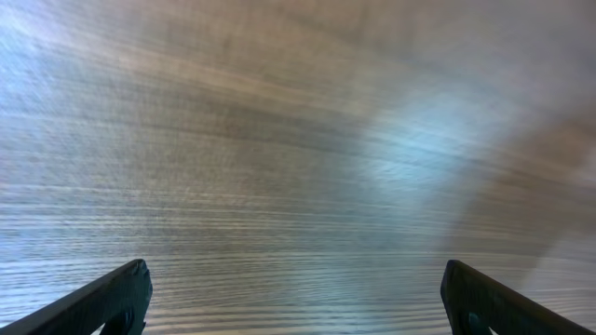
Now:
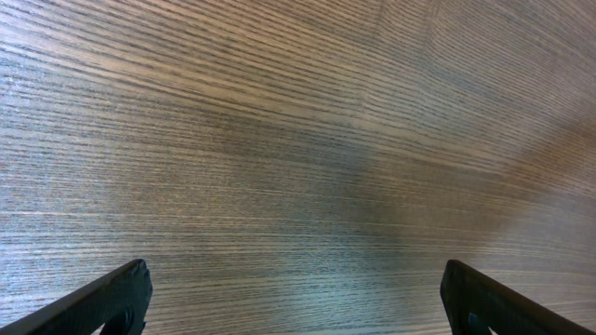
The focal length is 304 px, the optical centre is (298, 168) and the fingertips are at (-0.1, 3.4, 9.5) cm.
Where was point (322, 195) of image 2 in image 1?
[317, 177]
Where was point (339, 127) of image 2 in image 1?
[331, 115]
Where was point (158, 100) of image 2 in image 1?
[168, 90]
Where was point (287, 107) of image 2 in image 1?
[283, 96]
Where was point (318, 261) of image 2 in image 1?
[315, 238]
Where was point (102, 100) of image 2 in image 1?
[121, 89]
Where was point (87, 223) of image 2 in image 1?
[108, 198]
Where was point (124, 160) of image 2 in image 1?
[139, 142]
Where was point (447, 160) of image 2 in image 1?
[436, 145]
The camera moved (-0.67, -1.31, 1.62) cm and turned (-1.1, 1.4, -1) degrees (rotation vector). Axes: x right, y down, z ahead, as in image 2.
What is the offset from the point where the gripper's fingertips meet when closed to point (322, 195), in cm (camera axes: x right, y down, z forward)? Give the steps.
In image 1: (317, 177)
Lens distortion: small
Corrected for the turn = (317, 177) rotated by (1.1, -1.4, 1) degrees = (309, 171)
Disparity in y = 171 - 195 = -24 px
Pixels from centre = 171 - 168 = 3 px
Depth = (focal length × move down - pixels from centre × move ahead) / disparity = (304 × (-1.31) - 3 × 1.62) / (-24) = (-398.24 - 4.86) / (-24) = -403.1 / (-24) = 16.8 cm
Right of the camera = (x - centre x) × depth / focal length = (322 - 298) × 16.8 / 304 = 1.3 cm
Down from the camera = (y - centre y) × depth / focal length = (195 - 168) × 16.8 / 304 = 1.5 cm
Offset = (right, down, depth) - fingertips = (1.3, 1.5, 16.8) - (-0.1, 3.4, 9.5) = (1.4, -1.9, 7.3) cm
If I closed now, would that point be between the fingertips? no
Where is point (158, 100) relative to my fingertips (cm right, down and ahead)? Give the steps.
In image 1: (168, 90)
Lens distortion: small
Corrected for the turn = (168, 90) rotated by (1.1, -1.4, 1) degrees = (160, 80)
Disparity in y = 80 - 100 = -20 px
Pixels from centre = 80 - 168 = -88 px
Depth = (focal length × move down - pixels from centre × move ahead) / disparity = (304 × (-1.31) - (-88) × 1.62) / (-20) = (-398.24 - (-142.56)) / (-20) = -255.68 / (-20) = 12.8 cm
Right of the camera = (x - centre x) × depth / focal length = (158 - 298) × 12.8 / 304 = -5.9 cm
Down from the camera = (y - centre y) × depth / focal length = (100 - 168) × 12.8 / 304 = -2.9 cm
Offset = (right, down, depth) - fingertips = (-5.9, -2.9, 12.8) - (-0.1, 3.4, 9.5) = (-5.8, -6.3, 3.3) cm
If I closed now, would that point be between the fingertips? no
